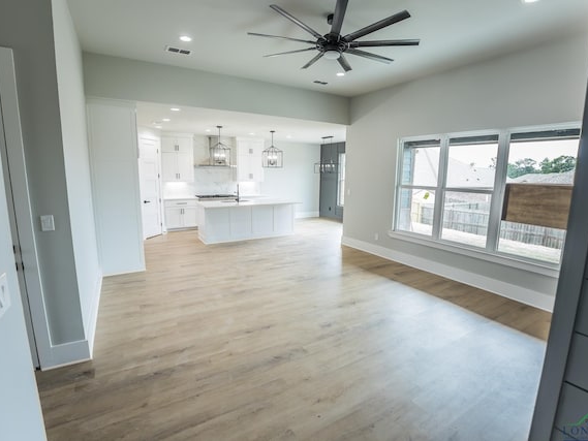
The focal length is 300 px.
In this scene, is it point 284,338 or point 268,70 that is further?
point 268,70

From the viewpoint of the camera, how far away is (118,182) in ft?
14.8

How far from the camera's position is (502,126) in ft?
12.5

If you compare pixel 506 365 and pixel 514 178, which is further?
pixel 514 178

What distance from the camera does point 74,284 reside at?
98.5 inches

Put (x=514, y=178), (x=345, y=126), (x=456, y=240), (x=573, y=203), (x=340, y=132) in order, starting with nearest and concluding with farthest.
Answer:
(x=573, y=203), (x=514, y=178), (x=456, y=240), (x=345, y=126), (x=340, y=132)

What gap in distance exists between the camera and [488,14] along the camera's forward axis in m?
2.82

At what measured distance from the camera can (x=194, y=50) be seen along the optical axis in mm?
3899

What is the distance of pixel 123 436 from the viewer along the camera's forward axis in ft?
6.10

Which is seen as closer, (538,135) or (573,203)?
(573,203)

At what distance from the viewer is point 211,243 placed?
669 cm

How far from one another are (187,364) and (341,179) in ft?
27.1

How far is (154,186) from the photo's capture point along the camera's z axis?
737 centimetres

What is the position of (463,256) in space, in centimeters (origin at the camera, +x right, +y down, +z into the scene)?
(253, 54, 442)

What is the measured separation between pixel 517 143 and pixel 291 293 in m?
3.47

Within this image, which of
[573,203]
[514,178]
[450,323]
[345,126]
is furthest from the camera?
[345,126]

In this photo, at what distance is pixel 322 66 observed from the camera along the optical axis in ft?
14.2

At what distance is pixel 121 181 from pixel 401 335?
428 cm

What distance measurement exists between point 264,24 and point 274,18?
0.60 feet

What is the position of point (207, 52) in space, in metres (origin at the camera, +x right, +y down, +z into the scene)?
(-1.12, -2.19, 3.96)

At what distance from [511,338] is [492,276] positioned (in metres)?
1.33

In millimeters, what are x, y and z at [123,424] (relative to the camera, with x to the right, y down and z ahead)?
(-1076, 1294, 1945)

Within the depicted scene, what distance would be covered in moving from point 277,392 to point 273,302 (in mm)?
1542
